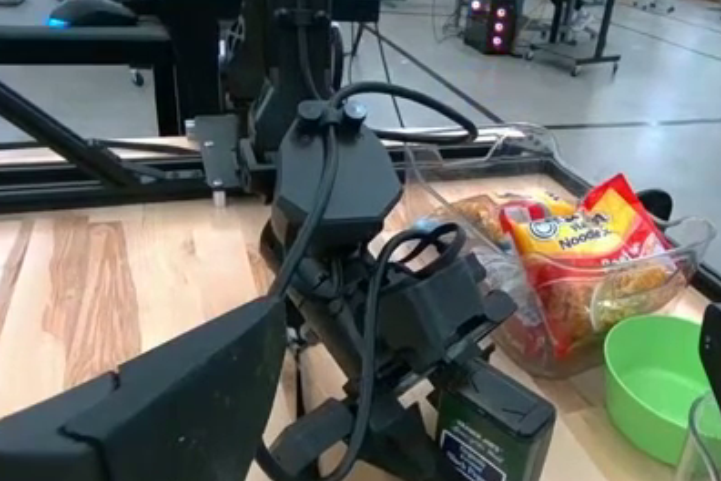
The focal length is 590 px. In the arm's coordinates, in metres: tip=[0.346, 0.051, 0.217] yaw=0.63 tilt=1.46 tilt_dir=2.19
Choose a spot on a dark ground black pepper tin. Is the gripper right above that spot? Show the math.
Dark ground black pepper tin: pixel (488, 445)
Spot straight below the gripper: below the image
Offset right in the image ≈ 0.028 m
Offset up in the image ≈ 0.134 m
Image right, in the arm's axes = (cos(yaw), sin(yaw)) = (cos(0.63), sin(0.63)) = (0.808, 0.589)
Image up, in the arm's axes = (-sin(yaw), cos(yaw)) = (-0.589, 0.808)
Move = offset right × image right + offset up × image up = 0.028 × (0.808, 0.589) + 0.134 × (-0.589, 0.808) = (-0.056, 0.125) m
Goal = tip + move = (0.346, 0.051) + (-0.056, 0.125) = (0.290, 0.176) m
Length of the move = √((-0.056)² + 0.125²) = 0.137 m
Lined up (within 0.02 m)? 0.137 ≥ 0.02, so no
